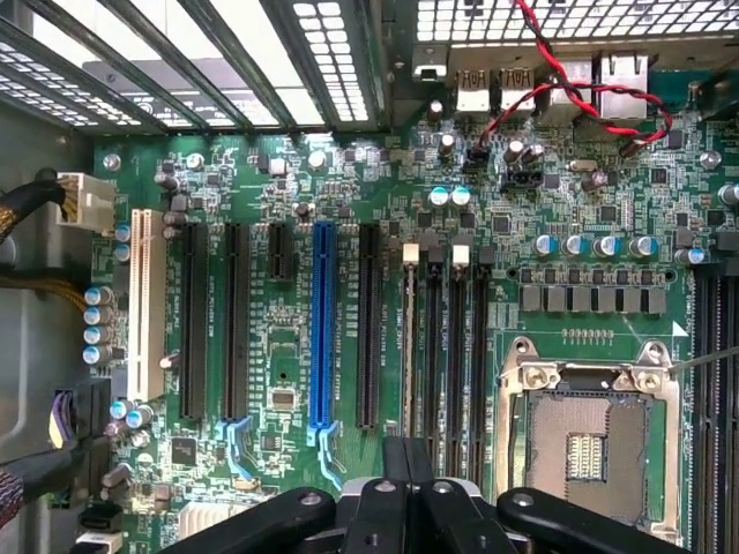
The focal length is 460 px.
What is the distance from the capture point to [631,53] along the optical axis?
0.17 m

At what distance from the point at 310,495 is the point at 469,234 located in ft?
0.45

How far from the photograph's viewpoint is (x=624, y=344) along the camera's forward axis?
0.20 metres

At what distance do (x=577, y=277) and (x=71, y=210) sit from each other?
0.22 m

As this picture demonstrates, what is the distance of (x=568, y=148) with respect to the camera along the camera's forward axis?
7.86 inches

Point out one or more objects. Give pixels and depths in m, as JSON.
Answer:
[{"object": "CPU socket", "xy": [577, 444], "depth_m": 0.197}]

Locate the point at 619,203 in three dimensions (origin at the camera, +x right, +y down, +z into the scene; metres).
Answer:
(0.110, -0.034, 0.197)

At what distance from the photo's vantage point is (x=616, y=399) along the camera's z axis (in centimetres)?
19.5

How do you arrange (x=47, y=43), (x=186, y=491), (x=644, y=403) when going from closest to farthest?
(x=47, y=43) → (x=644, y=403) → (x=186, y=491)

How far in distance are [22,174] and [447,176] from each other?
0.597 feet

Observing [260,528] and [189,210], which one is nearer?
[260,528]

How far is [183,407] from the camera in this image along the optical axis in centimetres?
20.6

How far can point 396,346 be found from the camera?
0.673 feet

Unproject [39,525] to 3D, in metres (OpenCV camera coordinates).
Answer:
(-0.151, 0.112, 0.207)

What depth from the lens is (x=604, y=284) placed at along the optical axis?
19.7 centimetres

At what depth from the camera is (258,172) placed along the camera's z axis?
213 millimetres

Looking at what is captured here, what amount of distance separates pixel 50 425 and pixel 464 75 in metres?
0.22

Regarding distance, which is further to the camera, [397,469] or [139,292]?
[139,292]
